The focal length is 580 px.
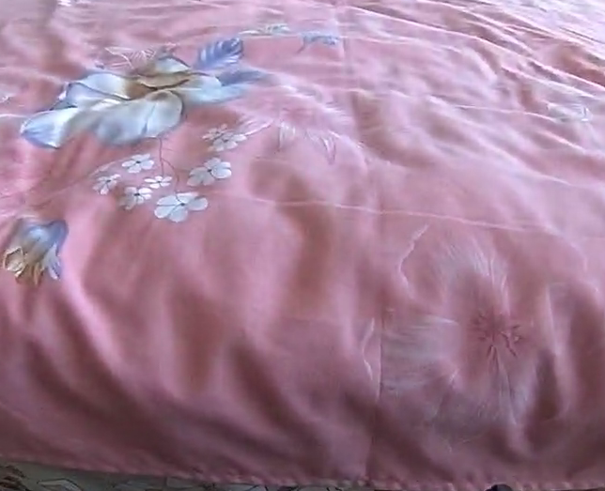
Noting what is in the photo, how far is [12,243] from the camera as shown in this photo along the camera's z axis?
33.8 centimetres

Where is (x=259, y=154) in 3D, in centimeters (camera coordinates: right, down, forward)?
(-2.9, -6.4, 40.0)

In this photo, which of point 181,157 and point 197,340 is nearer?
point 197,340

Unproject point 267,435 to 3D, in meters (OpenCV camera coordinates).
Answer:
(-0.020, 0.113, 0.329)

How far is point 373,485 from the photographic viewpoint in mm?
358

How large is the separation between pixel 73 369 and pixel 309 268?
0.493 ft

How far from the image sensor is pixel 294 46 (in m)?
0.607

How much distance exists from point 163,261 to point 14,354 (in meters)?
0.108

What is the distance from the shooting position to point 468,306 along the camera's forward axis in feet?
1.058

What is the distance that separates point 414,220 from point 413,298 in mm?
51

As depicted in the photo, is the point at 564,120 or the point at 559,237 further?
the point at 564,120

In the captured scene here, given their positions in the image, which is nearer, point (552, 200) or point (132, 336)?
point (132, 336)

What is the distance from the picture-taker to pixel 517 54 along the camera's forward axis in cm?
64.1

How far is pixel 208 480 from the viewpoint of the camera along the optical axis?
356 millimetres

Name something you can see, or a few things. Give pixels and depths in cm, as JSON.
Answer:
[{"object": "pink floral cover", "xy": [298, 206], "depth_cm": 35.6}]

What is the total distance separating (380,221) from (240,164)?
106 millimetres

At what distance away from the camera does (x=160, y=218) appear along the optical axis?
13.69 inches

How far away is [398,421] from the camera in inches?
12.86
